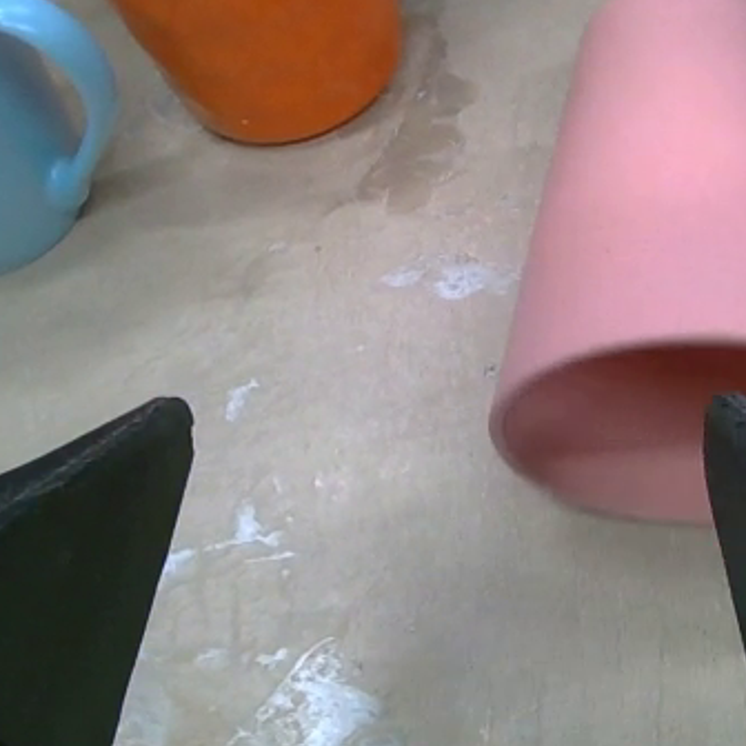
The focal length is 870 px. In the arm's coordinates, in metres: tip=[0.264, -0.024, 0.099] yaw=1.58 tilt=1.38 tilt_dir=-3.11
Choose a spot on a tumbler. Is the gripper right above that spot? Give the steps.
Tumbler: at (693, 240)
Where the gripper would land: (501, 540)
Offset right in the picture ≈ 0.047 m
Offset up in the picture ≈ 0.038 m
Picture right, in the arm's axes = (cos(yaw), sin(yaw)) = (cos(1.58), sin(1.58)) = (-0.009, 1.000)
Picture up, in the arm's axes = (-sin(yaw), cos(yaw)) = (-1.000, -0.009)
Move = offset right * picture right + offset up * picture up = 0.047 * (-0.009, 1.000) + 0.038 * (-1.000, -0.009) = (-0.038, 0.047) m
Goal = tip + move = (0.264, -0.024) + (-0.038, 0.047) = (0.226, 0.023) m
Distance to move = sqrt((-0.038)^2 + 0.047^2) = 0.060 m
Lined up (within 0.02 m)? 0.060 >= 0.02, so no
